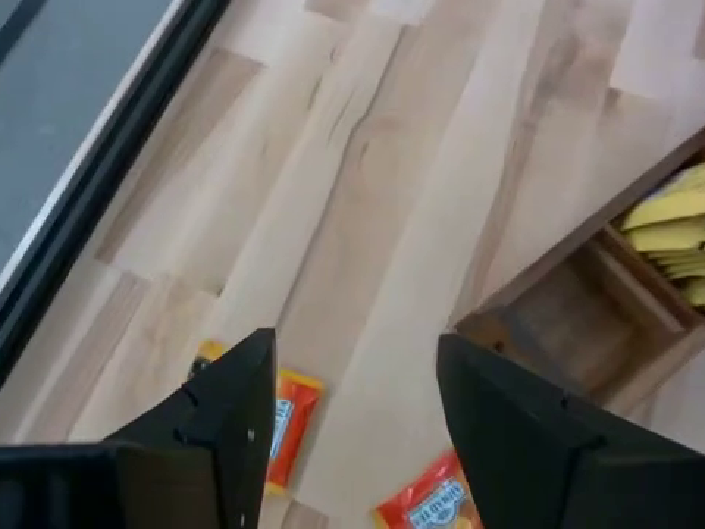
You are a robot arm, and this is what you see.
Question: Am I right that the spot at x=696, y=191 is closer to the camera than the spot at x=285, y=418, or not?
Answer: yes

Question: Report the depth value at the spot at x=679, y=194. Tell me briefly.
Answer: Around 9.4 in.

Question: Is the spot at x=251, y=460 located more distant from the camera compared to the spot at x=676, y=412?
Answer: no

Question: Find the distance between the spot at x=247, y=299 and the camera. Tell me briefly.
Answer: Looks like 11.3 in.

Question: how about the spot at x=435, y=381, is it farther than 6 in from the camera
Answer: yes

